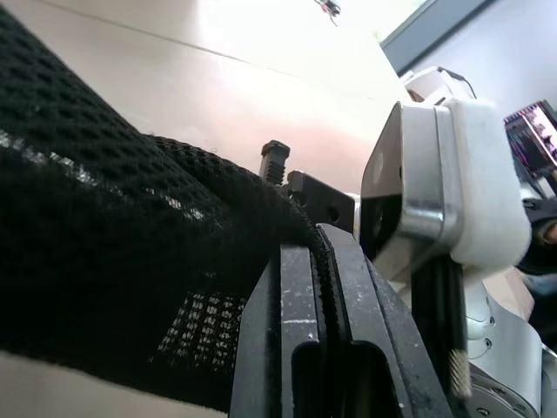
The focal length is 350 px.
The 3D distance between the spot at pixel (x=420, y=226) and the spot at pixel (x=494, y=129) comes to 39 millimetres.
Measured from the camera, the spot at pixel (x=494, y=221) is 87 millimetres away.
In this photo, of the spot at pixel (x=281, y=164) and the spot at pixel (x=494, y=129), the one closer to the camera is the spot at pixel (x=494, y=129).
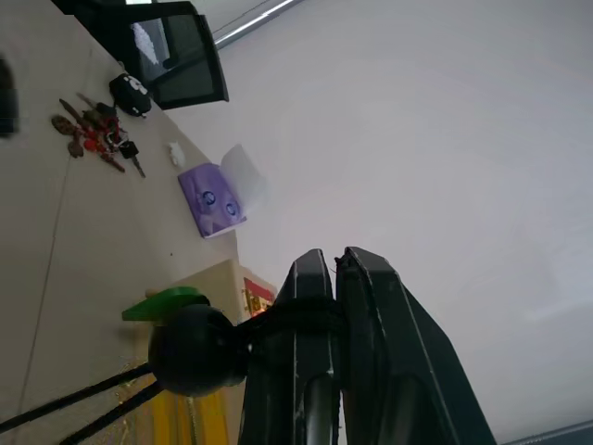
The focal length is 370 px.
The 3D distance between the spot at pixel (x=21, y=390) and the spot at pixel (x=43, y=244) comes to 121 millimetres.
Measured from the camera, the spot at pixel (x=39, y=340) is 284 millimetres away.
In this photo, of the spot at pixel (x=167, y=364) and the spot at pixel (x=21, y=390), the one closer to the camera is the spot at pixel (x=167, y=364).
